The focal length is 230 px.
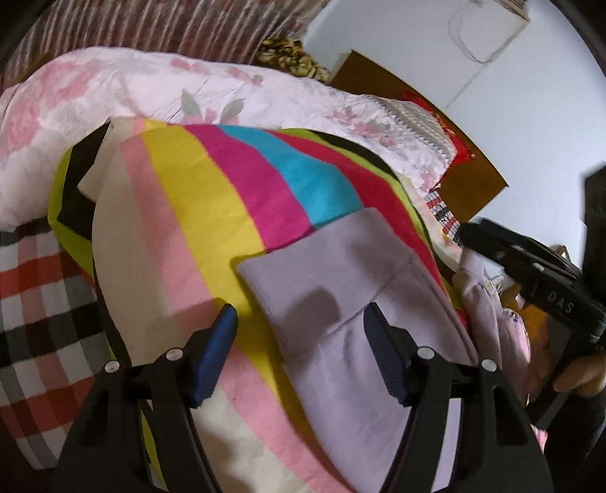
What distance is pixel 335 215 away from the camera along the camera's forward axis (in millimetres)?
183

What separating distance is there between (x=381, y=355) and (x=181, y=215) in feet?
0.42

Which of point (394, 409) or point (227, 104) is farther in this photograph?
point (227, 104)

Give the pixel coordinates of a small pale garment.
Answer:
[488, 299]

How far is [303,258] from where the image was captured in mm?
144

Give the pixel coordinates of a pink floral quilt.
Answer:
(125, 87)

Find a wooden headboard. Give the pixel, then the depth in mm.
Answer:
(466, 182), 1191 mm

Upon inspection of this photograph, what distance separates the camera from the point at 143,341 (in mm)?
98

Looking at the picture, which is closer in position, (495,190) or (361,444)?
(361,444)

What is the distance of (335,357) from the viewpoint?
117 millimetres

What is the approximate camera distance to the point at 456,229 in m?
1.17

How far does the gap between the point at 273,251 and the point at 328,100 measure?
1101 millimetres

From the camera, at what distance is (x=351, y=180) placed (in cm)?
21.6

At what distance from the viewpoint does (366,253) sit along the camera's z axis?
0.17 metres

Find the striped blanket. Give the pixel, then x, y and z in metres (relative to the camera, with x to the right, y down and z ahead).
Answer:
(212, 212), at (-0.054, -0.024, 0.136)

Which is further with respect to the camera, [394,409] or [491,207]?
[491,207]

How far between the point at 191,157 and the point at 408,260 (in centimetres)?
18.7

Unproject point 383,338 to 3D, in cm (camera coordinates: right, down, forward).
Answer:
(3.4, 3.5, 8.7)

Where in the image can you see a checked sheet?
[34, 303]

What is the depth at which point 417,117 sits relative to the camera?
1.00 m

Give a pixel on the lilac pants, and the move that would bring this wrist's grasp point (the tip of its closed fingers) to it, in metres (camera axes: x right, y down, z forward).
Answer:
[352, 303], offset (0.032, -0.003, 0.008)

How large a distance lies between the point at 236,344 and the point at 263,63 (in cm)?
173.0

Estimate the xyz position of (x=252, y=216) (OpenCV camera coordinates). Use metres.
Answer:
(-0.031, -0.022, 0.148)
